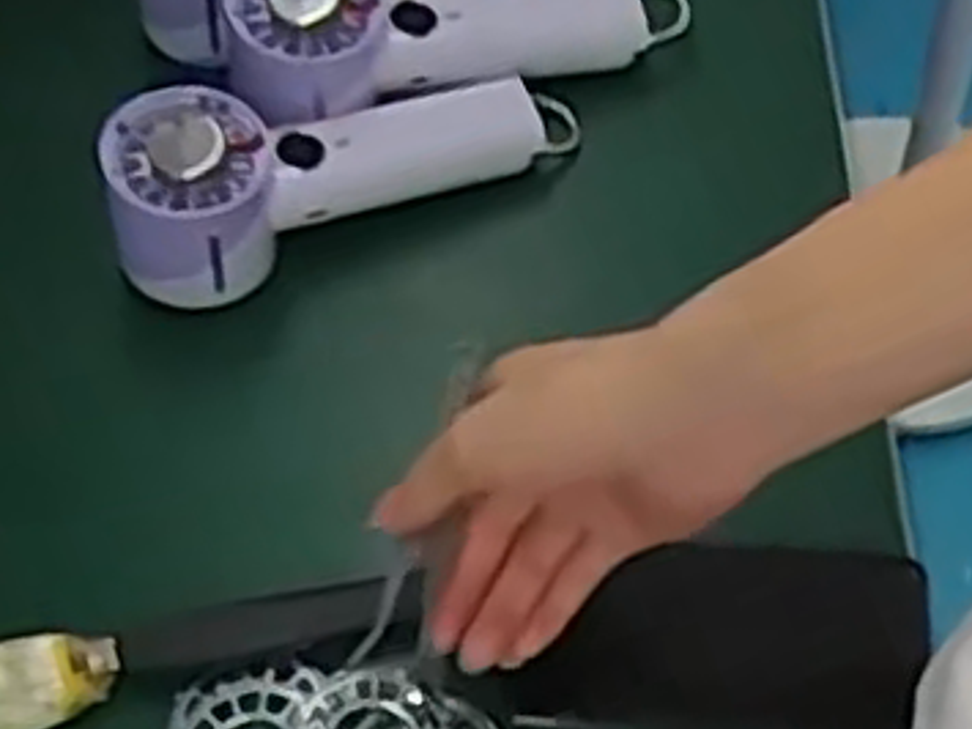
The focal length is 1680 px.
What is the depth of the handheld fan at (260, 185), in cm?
70.6
